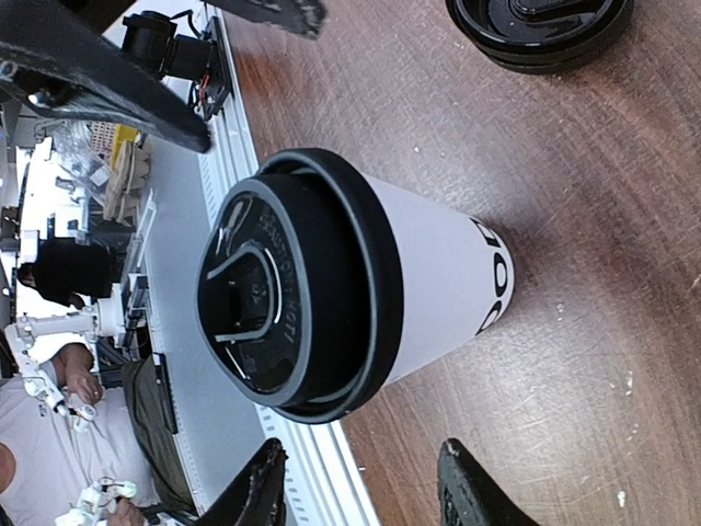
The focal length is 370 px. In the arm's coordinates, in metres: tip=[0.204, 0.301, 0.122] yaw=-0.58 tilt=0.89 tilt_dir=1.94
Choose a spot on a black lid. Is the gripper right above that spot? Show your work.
Black lid: pixel (571, 41)
Where the gripper would land: (518, 373)
Offset right in the image: about 0.050 m
Offset up in the image: about 0.140 m
Image right, in the arm's axes = (cos(yaw), sin(yaw)) = (cos(-0.58), sin(-0.58)) = (0.836, -0.548)
Image up, in the arm's axes = (-sin(yaw), cos(yaw)) = (0.548, 0.836)
Move = offset right * image right + offset up * image up = 0.050 * (0.836, -0.548) + 0.140 * (0.548, 0.836) = (0.119, 0.090) m
New position = tip + move = (0.204, 0.301) + (0.119, 0.090) = (0.323, 0.391) m
Distance to move = sqrt(0.119^2 + 0.090^2) = 0.149 m
Lined up (within 0.02 m)? 0.149 >= 0.02, so no
